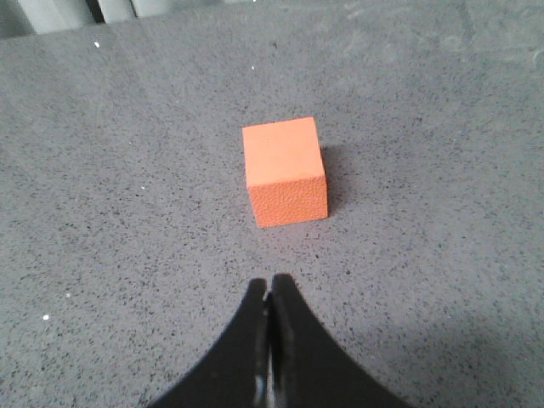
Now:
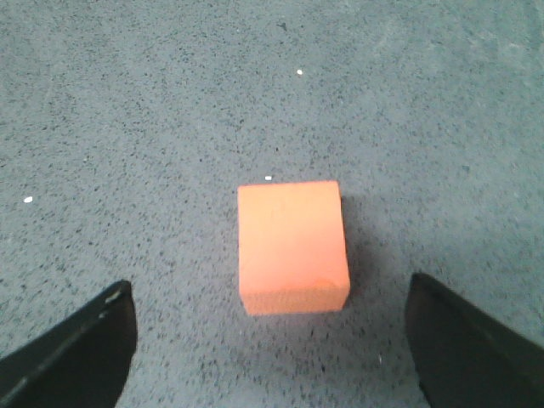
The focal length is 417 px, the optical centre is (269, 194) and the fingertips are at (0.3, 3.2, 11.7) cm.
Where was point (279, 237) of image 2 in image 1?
[273, 152]
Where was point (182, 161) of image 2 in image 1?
[202, 137]
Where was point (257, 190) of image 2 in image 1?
[256, 128]
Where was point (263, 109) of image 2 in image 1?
[262, 98]
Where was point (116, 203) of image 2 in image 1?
[154, 168]
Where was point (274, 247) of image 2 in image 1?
[270, 158]
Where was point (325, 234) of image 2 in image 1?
[305, 147]
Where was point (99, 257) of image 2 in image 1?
[144, 203]
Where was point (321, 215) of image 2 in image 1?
[302, 136]
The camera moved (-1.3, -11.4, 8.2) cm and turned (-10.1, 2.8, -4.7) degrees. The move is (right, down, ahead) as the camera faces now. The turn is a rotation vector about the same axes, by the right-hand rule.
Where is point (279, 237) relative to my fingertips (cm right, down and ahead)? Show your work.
In image 1: (273, 152)
Lens distortion: small
Corrected for the turn = (273, 152) rotated by (10.1, -2.8, 4.7) degrees = (259, 75)
Parallax in y = 75 - 237 = -162 px
Pixels from centre = 75 - 194 = -119 px
Depth = (focal length * move down - pixels from centre * move ahead) / parallax = (417 * (-11.4) - (-119) * 8.2) / (-162) = (-4753.8 - (-975.8)) / (-162) = -3778 / (-162) = 23.3 cm
Right of the camera = (x - centre x) * depth / focal length = (279 - 269) * 23.3 / 417 = 0.6 cm
Down from the camera = (y - centre y) * depth / focal length = (237 - 194) * 23.3 / 417 = 2.4 cm
Offset = (right, down, depth) - fingertips = (0.6, 2.4, 23.3) - (0.3, 3.2, 11.7) = (0.3, -0.8, 11.6) cm
If I closed now, would that point be between the fingertips? no
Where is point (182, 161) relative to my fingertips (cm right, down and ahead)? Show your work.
In image 1: (202, 137)
Lens distortion: small
Corrected for the turn = (202, 137) rotated by (10.1, -2.8, 4.7) degrees = (186, 52)
Parallax in y = 52 - 161 = -109 px
Pixels from centre = 52 - 194 = -142 px
Depth = (focal length * move down - pixels from centre * move ahead) / parallax = (417 * (-11.4) - (-142) * 8.2) / (-109) = (-4753.8 - (-1164.4)) / (-109) = -3589.4 / (-109) = 32.9 cm
Right of the camera = (x - centre x) * depth / focal length = (182 - 269) * 32.9 / 417 = -6.9 cm
Down from the camera = (y - centre y) * depth / focal length = (161 - 194) * 32.9 / 417 = -2.6 cm
Offset = (right, down, depth) - fingertips = (-6.9, -2.6, 32.9) - (0.3, 3.2, 11.7) = (-7.2, -5.8, 21.2) cm
If I closed now, would that point be between the fingertips? no
